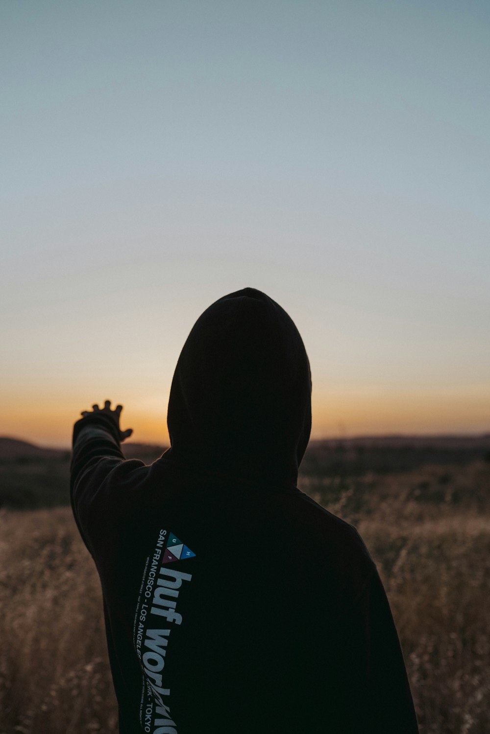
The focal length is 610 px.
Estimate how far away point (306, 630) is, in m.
0.991
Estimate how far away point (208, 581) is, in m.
1.003
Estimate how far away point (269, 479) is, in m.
1.047
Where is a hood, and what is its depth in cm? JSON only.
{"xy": [242, 392], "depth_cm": 108.2}
